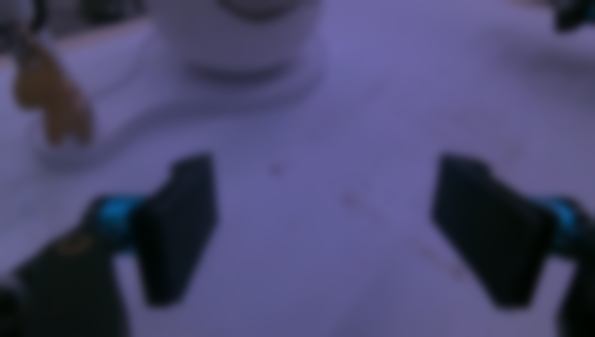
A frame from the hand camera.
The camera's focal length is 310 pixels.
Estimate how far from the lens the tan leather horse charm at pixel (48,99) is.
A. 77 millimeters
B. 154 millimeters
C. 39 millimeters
B

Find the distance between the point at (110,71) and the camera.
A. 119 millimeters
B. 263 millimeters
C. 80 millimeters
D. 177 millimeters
B

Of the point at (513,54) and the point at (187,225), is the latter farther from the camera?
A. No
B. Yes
A

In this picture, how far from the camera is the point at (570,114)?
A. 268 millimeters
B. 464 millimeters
A

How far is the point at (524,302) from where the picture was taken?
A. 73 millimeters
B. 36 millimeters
A

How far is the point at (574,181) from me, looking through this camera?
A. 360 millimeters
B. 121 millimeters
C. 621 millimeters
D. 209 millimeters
D

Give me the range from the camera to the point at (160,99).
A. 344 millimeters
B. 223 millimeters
B

